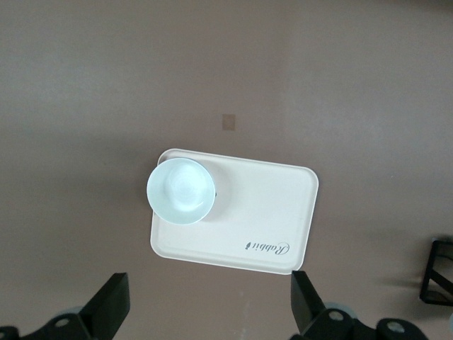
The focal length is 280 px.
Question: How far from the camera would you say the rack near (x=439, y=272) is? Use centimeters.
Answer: around 55.0 cm

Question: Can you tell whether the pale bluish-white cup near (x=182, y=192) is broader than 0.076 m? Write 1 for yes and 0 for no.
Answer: 1

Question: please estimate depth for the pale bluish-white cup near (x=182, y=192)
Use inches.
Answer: around 20.5 in

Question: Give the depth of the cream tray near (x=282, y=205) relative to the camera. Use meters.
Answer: around 0.535 m

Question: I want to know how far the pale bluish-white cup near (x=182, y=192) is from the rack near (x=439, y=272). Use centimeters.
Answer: around 54.0 cm

